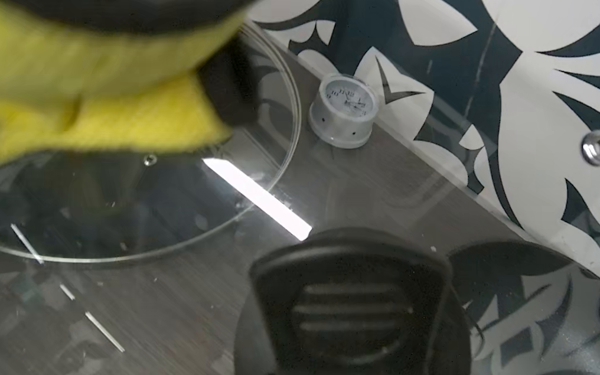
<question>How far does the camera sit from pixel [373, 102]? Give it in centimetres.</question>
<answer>50.1 centimetres</answer>
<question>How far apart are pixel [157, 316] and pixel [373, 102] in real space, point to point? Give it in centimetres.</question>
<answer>32.5 centimetres</answer>
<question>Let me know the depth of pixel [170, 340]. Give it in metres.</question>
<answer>0.365 metres</answer>
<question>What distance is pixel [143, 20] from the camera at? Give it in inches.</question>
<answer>2.6 inches</answer>
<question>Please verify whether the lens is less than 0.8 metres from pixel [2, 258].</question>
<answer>Yep</answer>
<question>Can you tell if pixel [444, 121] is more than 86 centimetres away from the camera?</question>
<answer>Nope</answer>
